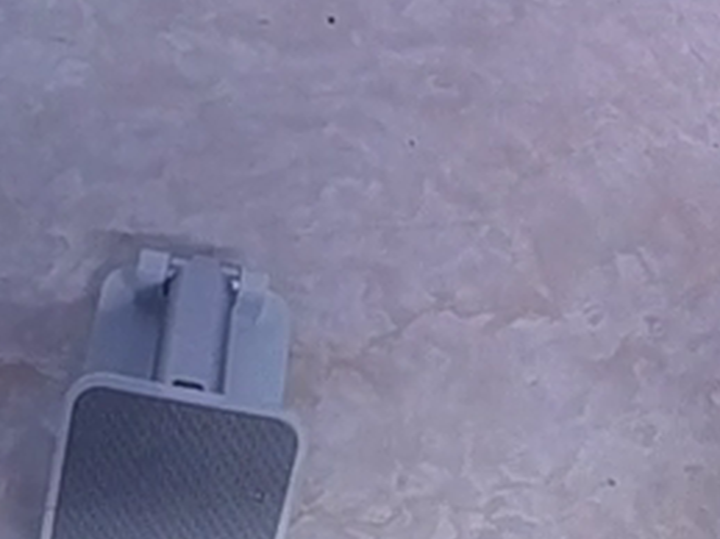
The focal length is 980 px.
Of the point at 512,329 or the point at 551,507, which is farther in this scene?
the point at 512,329

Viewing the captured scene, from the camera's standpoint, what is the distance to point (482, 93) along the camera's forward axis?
1.406 ft

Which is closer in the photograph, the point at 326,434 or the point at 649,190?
the point at 326,434

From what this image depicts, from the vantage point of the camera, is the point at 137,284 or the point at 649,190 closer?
the point at 137,284

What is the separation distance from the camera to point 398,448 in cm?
33.5

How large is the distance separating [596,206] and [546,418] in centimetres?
10.3

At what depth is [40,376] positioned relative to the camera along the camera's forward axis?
0.314 meters

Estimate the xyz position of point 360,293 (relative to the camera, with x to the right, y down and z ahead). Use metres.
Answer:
(0.000, 0.009, 0.362)

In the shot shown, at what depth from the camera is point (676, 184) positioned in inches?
16.99

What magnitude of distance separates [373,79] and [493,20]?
78 millimetres

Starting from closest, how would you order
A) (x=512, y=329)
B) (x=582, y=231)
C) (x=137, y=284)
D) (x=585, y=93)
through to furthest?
(x=137, y=284) < (x=512, y=329) < (x=582, y=231) < (x=585, y=93)

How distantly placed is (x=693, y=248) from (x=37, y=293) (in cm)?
27.2

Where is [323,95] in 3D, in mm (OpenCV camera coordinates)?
(-15, -72, 405)

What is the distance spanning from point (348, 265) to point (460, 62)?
0.407ft

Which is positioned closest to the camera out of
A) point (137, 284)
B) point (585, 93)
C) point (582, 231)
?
point (137, 284)

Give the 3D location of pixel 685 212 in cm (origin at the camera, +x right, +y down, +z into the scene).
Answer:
(14.6, -2.2, 42.5)

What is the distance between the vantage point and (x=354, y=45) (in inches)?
16.73

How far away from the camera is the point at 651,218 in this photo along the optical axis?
1.368ft

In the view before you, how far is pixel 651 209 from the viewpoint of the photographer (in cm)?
42.1

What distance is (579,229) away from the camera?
40.4cm

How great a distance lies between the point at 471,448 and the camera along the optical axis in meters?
0.342

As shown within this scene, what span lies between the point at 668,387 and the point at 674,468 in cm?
3.3

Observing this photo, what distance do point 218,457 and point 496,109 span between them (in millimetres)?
229
